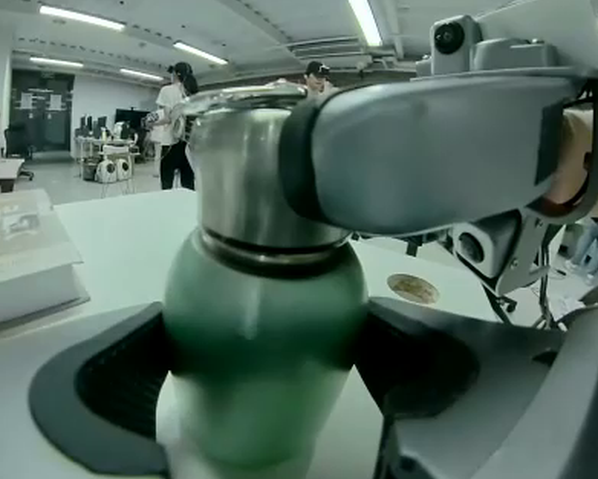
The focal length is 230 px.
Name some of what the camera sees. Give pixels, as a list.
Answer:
- green bottle (265, 338)

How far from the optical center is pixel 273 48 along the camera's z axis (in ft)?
10.717

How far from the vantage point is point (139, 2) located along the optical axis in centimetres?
162.2

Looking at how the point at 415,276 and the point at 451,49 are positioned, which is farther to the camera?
the point at 415,276

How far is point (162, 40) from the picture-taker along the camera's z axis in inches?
108.09

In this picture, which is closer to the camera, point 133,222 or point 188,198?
point 133,222

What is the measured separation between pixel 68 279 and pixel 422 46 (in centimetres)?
472.1

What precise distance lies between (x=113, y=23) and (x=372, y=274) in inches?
156.92

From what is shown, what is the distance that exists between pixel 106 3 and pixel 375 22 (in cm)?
373.0

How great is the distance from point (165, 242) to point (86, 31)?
5218mm

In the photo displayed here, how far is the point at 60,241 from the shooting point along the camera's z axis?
5.35 inches

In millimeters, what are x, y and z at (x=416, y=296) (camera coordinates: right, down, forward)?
(126, 63, 244)

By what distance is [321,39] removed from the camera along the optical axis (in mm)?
2976

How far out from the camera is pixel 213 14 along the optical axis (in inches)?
87.35

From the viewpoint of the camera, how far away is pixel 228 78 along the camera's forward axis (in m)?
3.921

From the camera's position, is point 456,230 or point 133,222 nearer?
point 456,230

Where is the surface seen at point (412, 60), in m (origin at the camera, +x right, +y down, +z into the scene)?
(2.069, -2.889, 3.070)

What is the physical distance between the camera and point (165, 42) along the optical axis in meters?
2.811
